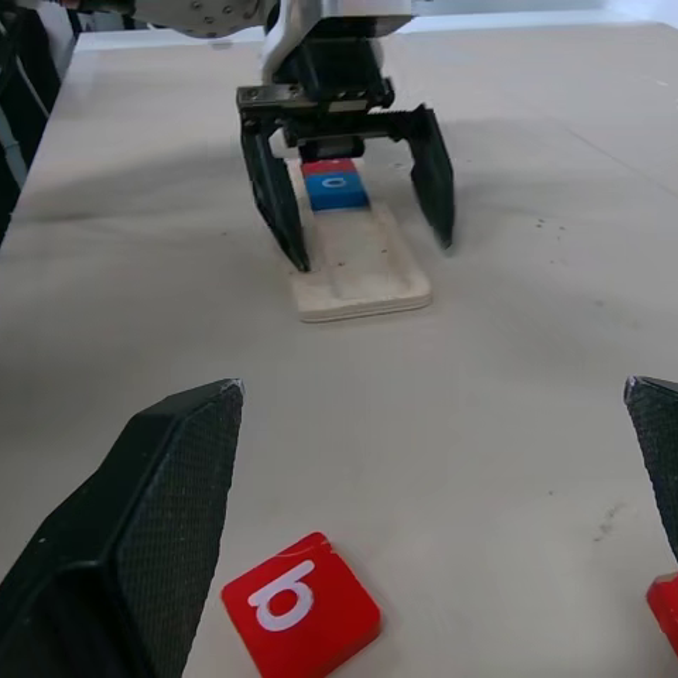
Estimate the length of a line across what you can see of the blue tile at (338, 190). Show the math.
Real size ≈ 3.2 cm
Edges: (308, 193), (363, 188)
Size in pixels = √((363 - 308)² + (193 - 188)²) = 55 px
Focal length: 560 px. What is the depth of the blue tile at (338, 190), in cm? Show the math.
Distance from the camera = focal length × real size / size in pixels = 560 × 3.2 / 55 = 32.6 cm
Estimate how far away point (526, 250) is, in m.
0.279
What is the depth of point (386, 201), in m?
0.320
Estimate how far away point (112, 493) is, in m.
0.062
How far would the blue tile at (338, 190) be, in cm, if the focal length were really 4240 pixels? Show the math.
Distance from the camera = focal length × real size / size in pixels = 4240 × 3.2 / 55 = 246.7 cm
